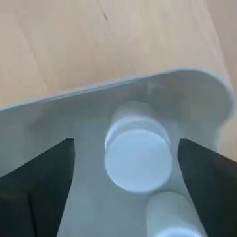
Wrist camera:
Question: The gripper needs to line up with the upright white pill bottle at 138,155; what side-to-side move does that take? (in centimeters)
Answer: right 0.5

